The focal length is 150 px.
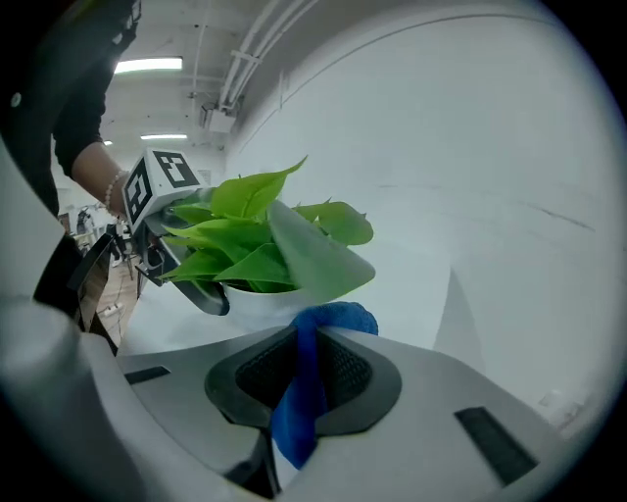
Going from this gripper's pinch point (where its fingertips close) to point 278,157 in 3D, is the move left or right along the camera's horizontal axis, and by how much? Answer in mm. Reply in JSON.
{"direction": "left", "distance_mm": 372}

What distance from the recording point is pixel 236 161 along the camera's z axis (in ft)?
9.59

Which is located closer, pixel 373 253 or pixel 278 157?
pixel 373 253

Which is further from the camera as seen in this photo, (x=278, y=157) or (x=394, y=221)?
(x=278, y=157)

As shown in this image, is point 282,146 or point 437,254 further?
point 282,146

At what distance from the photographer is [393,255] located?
656 mm

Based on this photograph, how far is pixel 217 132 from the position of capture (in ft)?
10.41

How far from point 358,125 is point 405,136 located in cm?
31.5

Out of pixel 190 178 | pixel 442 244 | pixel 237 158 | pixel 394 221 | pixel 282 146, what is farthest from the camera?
pixel 237 158

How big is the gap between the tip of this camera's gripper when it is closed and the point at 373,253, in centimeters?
66.8

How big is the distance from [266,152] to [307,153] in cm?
93.0

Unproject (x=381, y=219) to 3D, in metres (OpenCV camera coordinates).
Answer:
(0.351, -0.171, 0.715)

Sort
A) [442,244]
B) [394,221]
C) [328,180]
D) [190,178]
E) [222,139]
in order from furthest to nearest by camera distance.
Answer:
[222,139], [328,180], [394,221], [442,244], [190,178]

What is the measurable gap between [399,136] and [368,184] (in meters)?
0.29

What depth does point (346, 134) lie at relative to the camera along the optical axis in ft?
2.55

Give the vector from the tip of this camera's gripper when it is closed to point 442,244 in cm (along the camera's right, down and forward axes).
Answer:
(54.2, -8.5, 39.6)

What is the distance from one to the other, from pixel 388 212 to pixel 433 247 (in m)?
0.27

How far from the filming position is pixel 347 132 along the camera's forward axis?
0.77 meters

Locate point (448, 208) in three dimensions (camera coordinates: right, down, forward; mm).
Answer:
(544, -178, 465)

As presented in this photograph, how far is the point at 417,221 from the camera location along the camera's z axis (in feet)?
1.89

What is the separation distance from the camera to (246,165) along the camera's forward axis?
2381 mm

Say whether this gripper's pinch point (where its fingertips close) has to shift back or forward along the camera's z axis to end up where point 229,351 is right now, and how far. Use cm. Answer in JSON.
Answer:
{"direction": "back", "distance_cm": 3.6}

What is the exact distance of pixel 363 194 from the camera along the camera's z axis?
774mm

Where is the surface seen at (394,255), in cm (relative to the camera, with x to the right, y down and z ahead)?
(38.4, 1.4, 65.3)

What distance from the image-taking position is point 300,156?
1.17 meters

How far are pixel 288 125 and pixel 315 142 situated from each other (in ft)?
1.89

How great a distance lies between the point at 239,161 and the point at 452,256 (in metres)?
3.69
